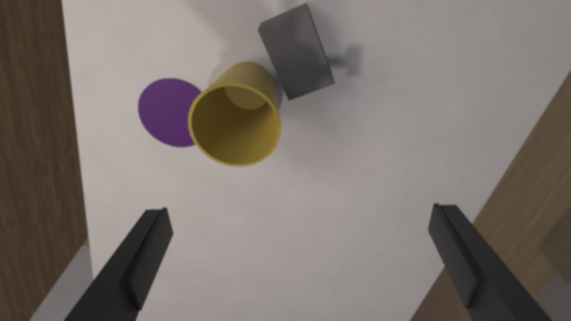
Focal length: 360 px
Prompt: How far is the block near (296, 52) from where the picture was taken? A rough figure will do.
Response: ~373mm

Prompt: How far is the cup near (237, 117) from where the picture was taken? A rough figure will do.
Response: ~427mm

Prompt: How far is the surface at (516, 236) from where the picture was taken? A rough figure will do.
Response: ~1723mm

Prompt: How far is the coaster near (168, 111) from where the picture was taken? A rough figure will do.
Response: ~450mm

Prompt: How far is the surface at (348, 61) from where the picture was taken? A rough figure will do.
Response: ~414mm

